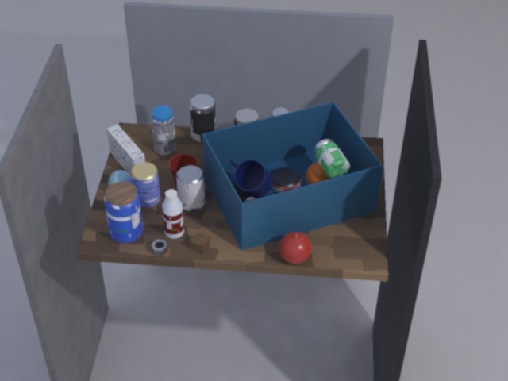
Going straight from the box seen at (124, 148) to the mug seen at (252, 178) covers 0.38 meters.
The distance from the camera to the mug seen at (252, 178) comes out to 2.32 meters.
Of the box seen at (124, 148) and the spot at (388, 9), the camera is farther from the spot at (388, 9).
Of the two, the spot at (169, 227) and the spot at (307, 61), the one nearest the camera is the spot at (169, 227).
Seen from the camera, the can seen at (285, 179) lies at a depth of 2.39 meters.
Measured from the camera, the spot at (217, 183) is 2.30 meters away.
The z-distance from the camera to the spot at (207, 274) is 3.43 meters.
